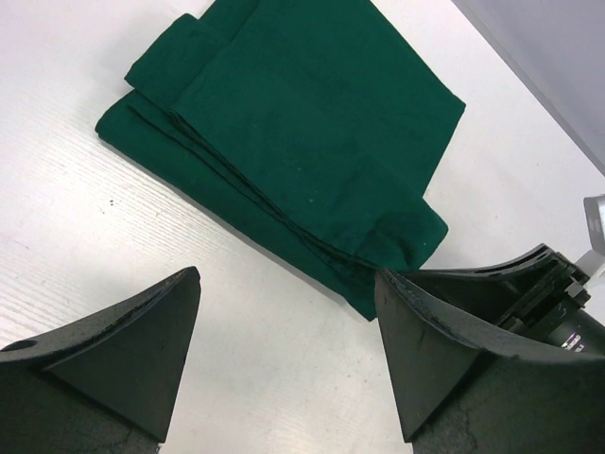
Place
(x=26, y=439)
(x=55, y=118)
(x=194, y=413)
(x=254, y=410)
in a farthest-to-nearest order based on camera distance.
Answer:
(x=254, y=410) > (x=194, y=413) > (x=55, y=118) > (x=26, y=439)

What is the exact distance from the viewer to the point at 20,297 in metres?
0.290

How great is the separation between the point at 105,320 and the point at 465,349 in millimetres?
82

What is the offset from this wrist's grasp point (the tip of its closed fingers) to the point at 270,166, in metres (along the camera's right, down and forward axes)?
(-0.023, -0.078, 0.201)

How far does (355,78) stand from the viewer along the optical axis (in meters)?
0.431

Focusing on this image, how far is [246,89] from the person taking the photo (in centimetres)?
35.4

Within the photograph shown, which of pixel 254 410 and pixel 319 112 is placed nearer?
pixel 254 410

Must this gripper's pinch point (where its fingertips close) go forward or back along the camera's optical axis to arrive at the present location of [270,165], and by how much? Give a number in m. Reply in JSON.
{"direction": "forward", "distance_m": 0.201}

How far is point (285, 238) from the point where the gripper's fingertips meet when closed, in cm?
21.4

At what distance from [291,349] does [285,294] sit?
0.058m

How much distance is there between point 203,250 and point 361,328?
200 mm

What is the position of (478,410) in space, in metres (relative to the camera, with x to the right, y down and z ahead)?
(0.031, 0.031, 0.065)

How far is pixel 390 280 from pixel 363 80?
36.6 cm

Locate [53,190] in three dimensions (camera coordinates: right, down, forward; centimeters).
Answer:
(-20.3, -3.3, 30.2)

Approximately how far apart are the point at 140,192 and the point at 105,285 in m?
0.085

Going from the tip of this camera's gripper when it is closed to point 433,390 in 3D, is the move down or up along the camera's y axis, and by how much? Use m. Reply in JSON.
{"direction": "down", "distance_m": 0.020}

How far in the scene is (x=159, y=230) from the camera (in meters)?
0.336

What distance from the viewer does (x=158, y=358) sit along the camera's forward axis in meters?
0.107

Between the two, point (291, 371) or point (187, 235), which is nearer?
point (187, 235)

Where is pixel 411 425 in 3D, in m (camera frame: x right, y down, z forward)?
(0.031, 0.054, 0.103)

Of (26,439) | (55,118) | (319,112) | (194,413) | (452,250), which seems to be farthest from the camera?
(452,250)

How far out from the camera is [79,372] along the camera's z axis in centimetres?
7.0

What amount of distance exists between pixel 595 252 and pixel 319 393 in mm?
284

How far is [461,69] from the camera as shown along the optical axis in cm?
51.3

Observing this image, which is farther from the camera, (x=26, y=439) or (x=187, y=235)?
(x=187, y=235)

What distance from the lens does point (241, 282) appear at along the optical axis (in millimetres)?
367

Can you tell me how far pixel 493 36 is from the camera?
0.551 metres
